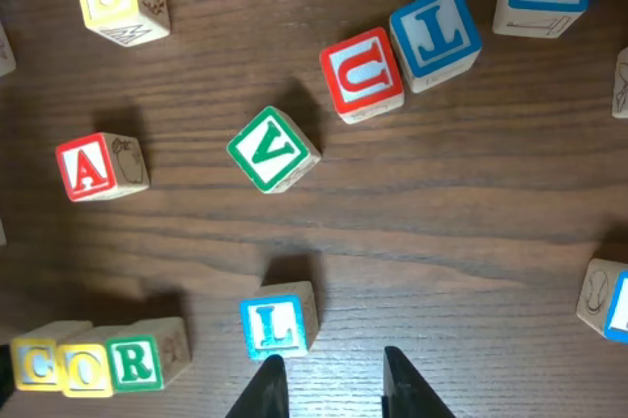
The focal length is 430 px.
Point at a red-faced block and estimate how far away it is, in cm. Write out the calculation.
Location: (98, 158)
Endpoints: (93, 134), (111, 197)
Apparent size = √((111 - 93)² + (197 - 134)²) = 66 px
Real size ≈ 3.2 cm
Depth = focal length · real size / apparent size = 430 · 3.2 / 66 = 20.8 cm
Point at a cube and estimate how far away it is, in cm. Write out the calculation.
Location: (436, 37)
Endpoints: (398, 55), (473, 23)
Apparent size = √((473 - 398)² + (55 - 23)²) = 82 px
Real size ≈ 3.2 cm
Depth = focal length · real size / apparent size = 430 · 3.2 / 82 = 16.8 cm
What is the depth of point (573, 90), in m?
0.195
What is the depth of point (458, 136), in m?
0.207
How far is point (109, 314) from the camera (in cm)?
25.4
